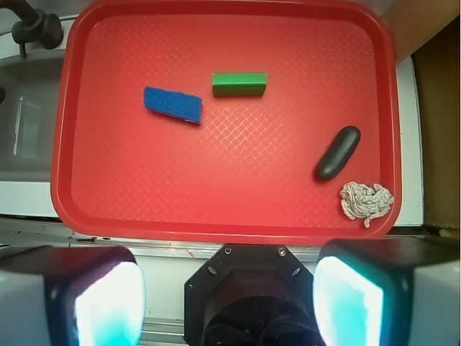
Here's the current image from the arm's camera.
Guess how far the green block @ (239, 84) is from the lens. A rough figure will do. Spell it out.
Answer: twenty-seven centimetres
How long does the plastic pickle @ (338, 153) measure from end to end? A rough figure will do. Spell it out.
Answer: seven centimetres
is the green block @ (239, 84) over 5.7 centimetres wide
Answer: no
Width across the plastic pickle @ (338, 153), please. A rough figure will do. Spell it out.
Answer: three centimetres
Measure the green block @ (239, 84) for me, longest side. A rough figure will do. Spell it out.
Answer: six centimetres
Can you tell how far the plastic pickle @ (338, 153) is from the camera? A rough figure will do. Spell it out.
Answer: twenty-six centimetres
